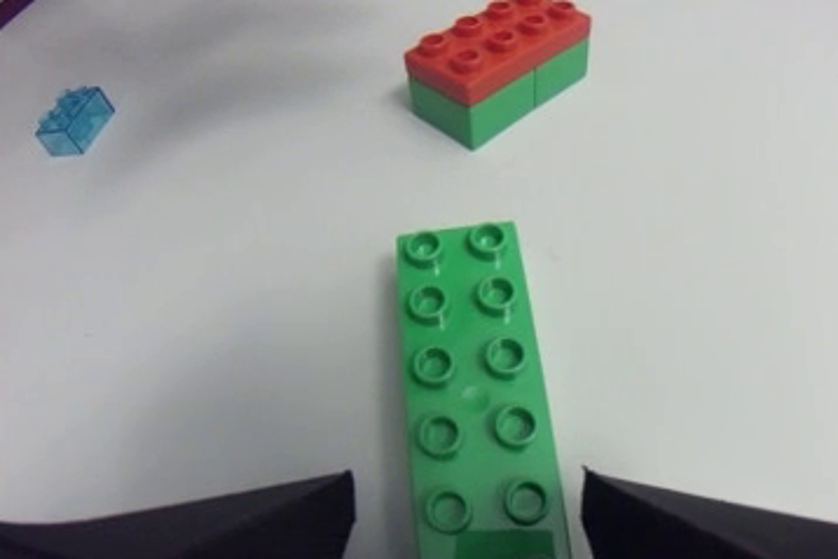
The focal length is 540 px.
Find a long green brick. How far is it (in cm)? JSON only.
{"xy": [485, 410], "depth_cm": 11.7}
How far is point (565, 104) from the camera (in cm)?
18.4
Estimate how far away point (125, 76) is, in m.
0.229
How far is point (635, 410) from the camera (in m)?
0.135
